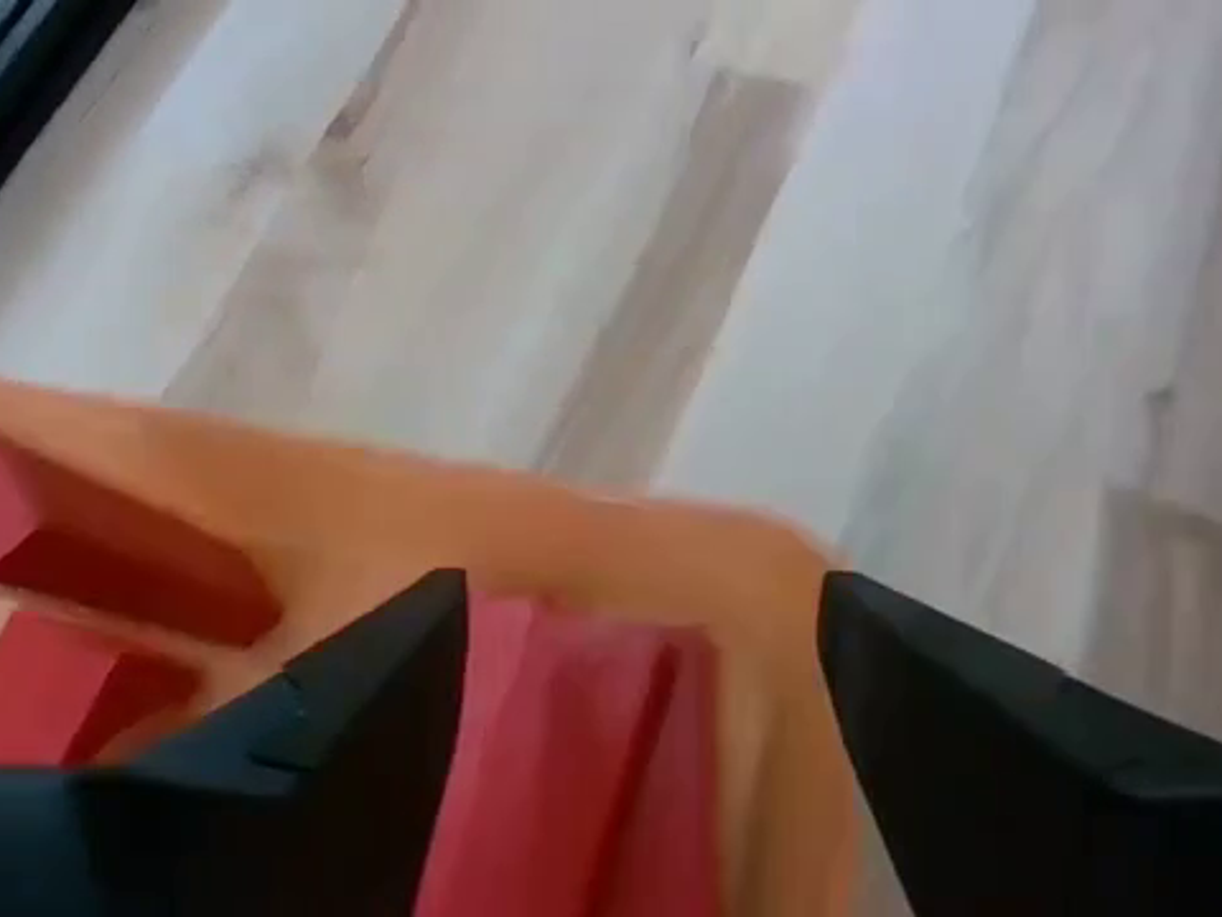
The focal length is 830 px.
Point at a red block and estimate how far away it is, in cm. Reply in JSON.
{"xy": [49, 533], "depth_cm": 12.8}
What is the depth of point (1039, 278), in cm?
19.2
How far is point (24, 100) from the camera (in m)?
0.259
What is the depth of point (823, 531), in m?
0.182
